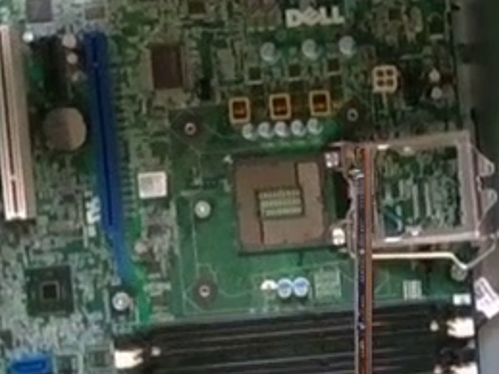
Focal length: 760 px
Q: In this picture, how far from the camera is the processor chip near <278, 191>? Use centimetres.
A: 35.1 cm, roughly.
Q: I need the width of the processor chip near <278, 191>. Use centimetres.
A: 4.1 cm
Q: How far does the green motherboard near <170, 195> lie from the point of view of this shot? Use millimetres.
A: I'd say 352 mm.
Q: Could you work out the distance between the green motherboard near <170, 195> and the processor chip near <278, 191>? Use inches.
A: My estimate is 2.0 in.
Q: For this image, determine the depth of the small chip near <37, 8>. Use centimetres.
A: 34.7 cm, roughly.
